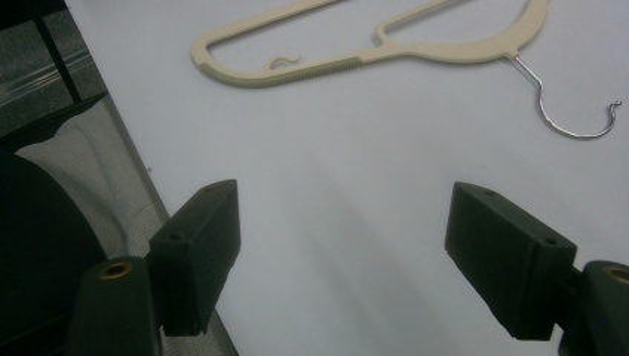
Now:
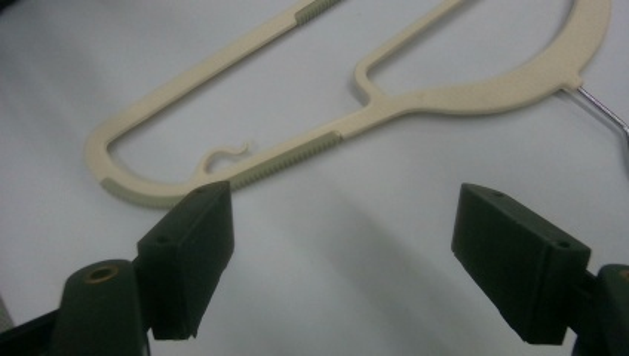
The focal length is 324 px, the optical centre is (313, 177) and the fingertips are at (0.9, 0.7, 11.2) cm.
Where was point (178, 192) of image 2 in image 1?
[251, 77]
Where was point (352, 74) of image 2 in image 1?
[374, 29]
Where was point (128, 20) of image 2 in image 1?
out of view
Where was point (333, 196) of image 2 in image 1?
[348, 104]
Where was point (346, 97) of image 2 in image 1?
[367, 42]
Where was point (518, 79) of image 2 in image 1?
[479, 46]
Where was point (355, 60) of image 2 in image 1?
[378, 21]
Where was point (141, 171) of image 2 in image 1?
[227, 63]
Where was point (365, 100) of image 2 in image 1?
[380, 44]
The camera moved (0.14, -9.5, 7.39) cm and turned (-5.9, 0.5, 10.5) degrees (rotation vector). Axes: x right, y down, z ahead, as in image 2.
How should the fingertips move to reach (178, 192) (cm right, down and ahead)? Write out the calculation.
Match in image 1: (251, 77)
Lens distortion: small
Without the rotation = (251, 77) rotated by (5.9, -0.5, -10.5) degrees = (225, 53)
Parallax in y = 53 - 192 = -139 px
Pixels from centre = 53 - 177 = -124 px
Depth = (focal length × move down - pixels from centre × move ahead) / parallax = (324 × (-9.5) - (-124) × 7.39) / (-139) = (-3078 - (-916.36)) / (-139) = -2161.64 / (-139) = 15.6 cm
Right of the camera = (x - centre x) × depth / focal length = (178 - 313) × 15.6 / 324 = -6.5 cm
Down from the camera = (y - centre y) × depth / focal length = (192 - 177) × 15.6 / 324 = 0.7 cm
From the fingertips = (right, down, depth) - fingertips = (-6.5, 0.7, 15.6) - (0.9, 0.7, 11.2) = (-7.4, 0.0, 4.4) cm
Between the fingers? no
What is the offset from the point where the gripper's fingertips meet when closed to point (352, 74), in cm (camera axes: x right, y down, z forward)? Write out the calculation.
Match in image 1: (374, 29)
Lens distortion: small
Without the rotation = (374, 29) rotated by (5.9, -0.5, -10.5) degrees = (342, -22)
Parallax in y = -22 - 74 = -96 px
Pixels from centre = -22 - 177 = -199 px
Depth = (focal length × move down - pixels from centre × move ahead) / parallax = (324 × (-9.5) - (-199) × 7.39) / (-96) = (-3078 - (-1470.61)) / (-96) = -1607.39 / (-96) = 16.7 cm
Right of the camera = (x - centre x) × depth / focal length = (352 - 313) × 16.7 / 324 = 2.0 cm
Down from the camera = (y - centre y) × depth / focal length = (74 - 177) × 16.7 / 324 = -5.3 cm
From the fingertips = (right, down, depth) - fingertips = (2.0, -5.3, 16.7) - (0.9, 0.7, 11.2) = (1.1, -6.0, 5.5) cm
Between the fingers? no
